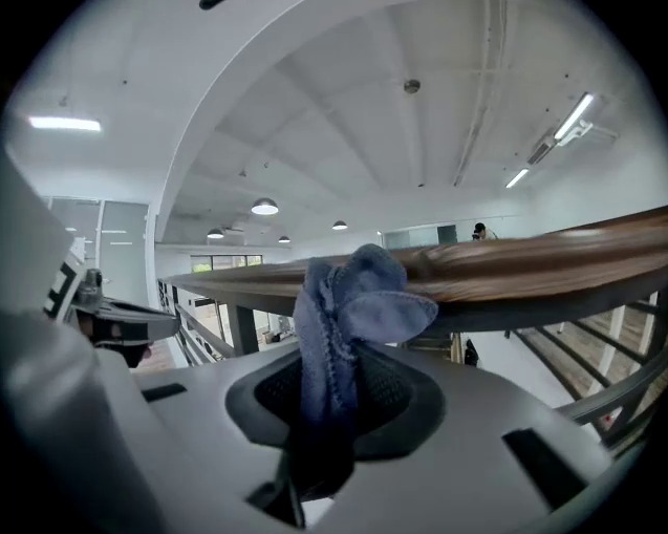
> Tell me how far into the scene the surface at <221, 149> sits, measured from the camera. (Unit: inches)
It's 98.3 inches away.
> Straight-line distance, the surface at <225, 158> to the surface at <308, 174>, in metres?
approx 2.211 metres
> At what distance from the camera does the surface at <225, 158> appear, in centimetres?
About 279.3 centimetres.
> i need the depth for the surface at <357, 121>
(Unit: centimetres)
The camera is 242.0 centimetres from the surface at <357, 121>.
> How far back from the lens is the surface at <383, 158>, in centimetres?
Depth: 366.2 centimetres.
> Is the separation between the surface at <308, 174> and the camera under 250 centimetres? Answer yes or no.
no
